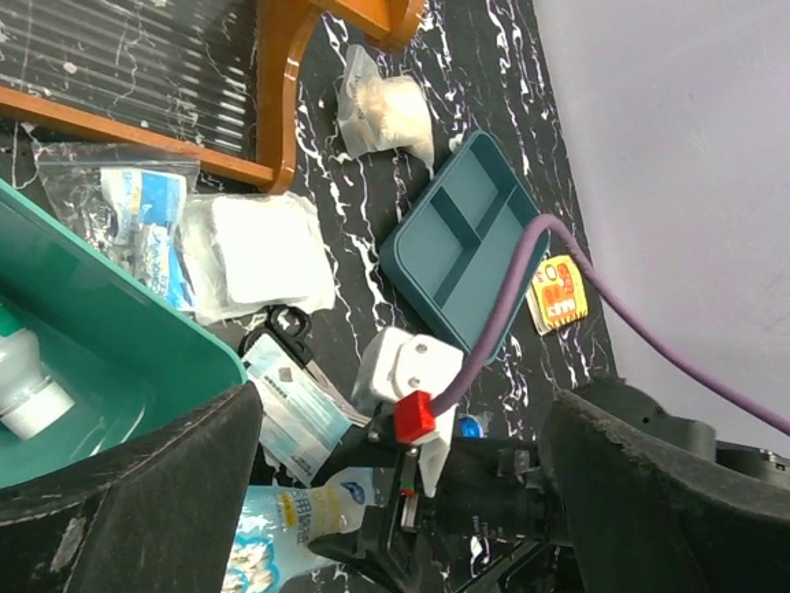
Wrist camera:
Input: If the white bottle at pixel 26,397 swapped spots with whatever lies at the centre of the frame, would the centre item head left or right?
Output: left
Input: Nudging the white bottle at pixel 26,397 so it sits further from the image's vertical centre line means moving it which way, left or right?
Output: left
